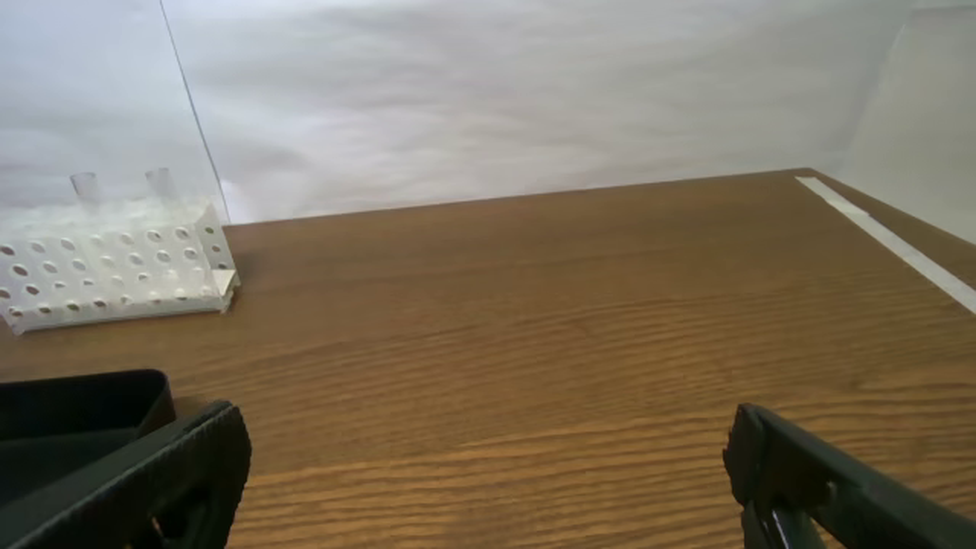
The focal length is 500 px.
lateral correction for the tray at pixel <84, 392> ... left
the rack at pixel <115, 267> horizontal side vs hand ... left
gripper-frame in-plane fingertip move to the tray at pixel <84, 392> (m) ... 0.258 left; 0.138 down
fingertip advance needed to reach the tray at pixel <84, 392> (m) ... 0.164
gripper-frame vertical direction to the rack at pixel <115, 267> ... down
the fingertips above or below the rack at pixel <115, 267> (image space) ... below
